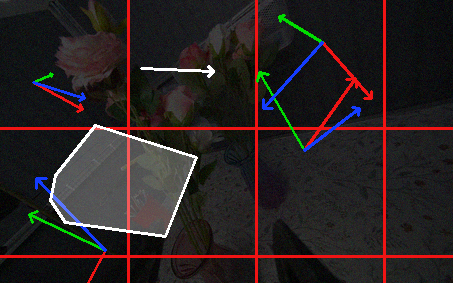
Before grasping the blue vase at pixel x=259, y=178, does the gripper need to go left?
no
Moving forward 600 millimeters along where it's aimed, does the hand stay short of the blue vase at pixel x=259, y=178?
no
